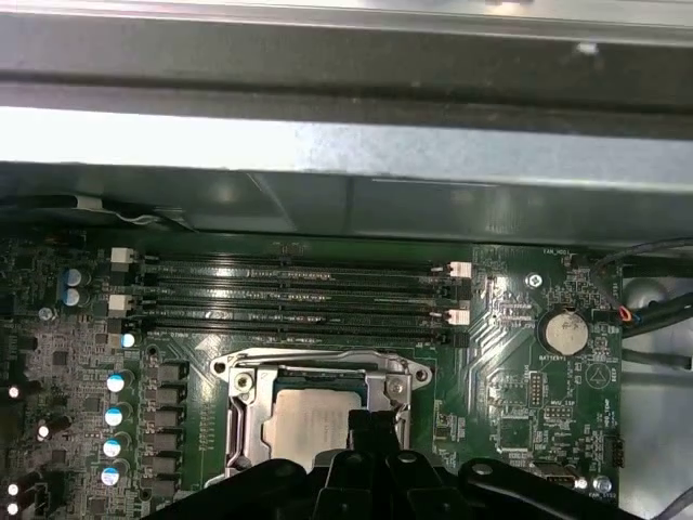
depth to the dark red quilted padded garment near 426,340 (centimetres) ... not visible
